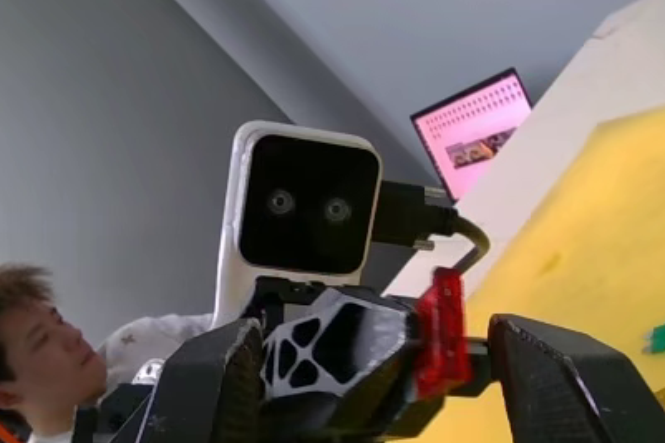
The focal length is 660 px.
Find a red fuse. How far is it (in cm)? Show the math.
Pixel: (438, 332)
Edge pixels: (432, 275), (443, 394)
Size in the image = √((443 − 432)² + (394 − 275)²) = 120 px
Real size ≈ 1.8 cm
Depth = focal length × real size / size in the image = 660 × 1.8 / 120 = 9.9 cm
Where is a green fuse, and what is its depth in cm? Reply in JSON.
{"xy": [664, 334], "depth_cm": 35.0}
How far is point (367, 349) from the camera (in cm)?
10.9
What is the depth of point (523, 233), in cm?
59.4
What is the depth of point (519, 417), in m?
0.091
